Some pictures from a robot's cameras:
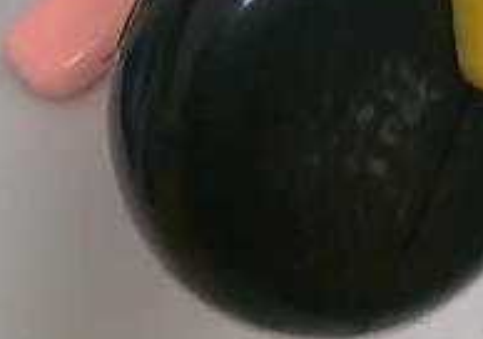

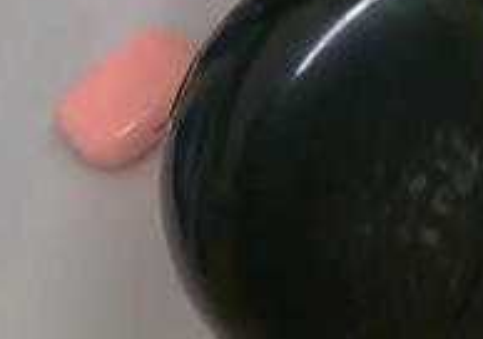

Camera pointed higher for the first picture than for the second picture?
no
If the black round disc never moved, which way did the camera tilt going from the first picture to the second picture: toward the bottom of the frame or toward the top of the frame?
toward the top of the frame
